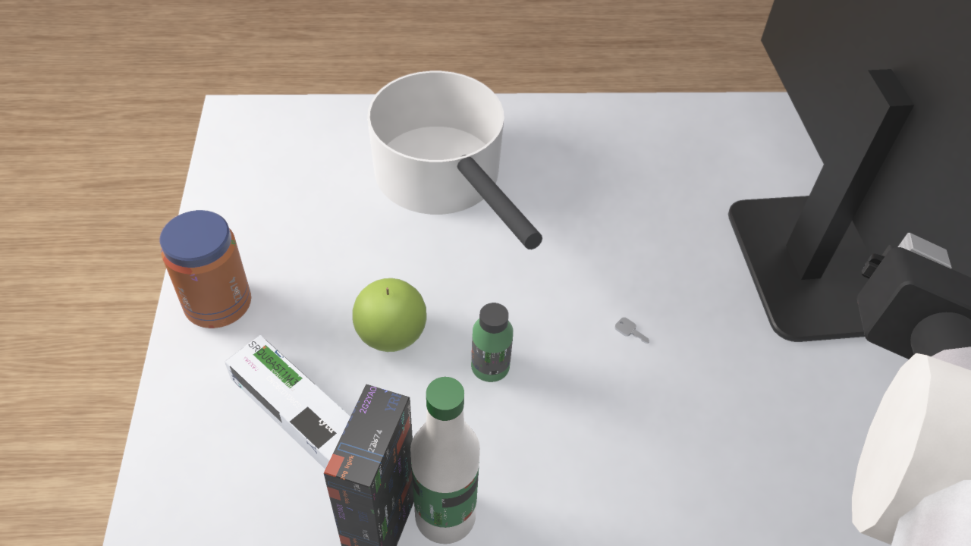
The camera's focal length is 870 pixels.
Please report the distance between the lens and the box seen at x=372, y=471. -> 675 millimeters.
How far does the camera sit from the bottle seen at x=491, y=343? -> 901 millimeters.
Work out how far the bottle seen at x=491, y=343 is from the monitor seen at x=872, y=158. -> 434 millimeters.
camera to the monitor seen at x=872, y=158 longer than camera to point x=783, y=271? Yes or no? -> No.
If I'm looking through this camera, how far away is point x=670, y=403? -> 947 millimeters.
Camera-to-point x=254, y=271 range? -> 1041 millimeters.
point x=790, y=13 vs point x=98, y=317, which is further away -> Point x=98, y=317.
